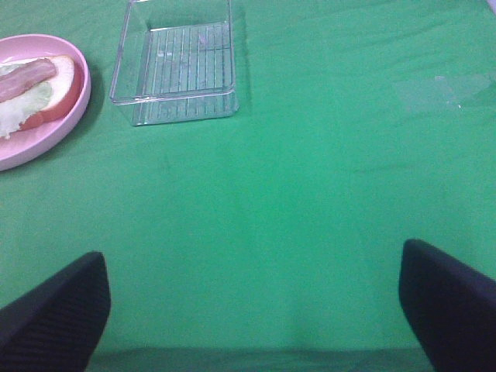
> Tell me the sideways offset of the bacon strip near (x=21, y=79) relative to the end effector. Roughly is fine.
left: 25 centimetres
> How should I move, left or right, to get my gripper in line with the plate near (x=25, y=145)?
left
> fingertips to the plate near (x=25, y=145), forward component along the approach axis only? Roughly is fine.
around 31 centimetres
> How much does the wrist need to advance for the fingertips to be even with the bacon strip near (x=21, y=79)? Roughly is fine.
around 36 centimetres
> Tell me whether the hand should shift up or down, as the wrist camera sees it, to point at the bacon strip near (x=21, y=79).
up
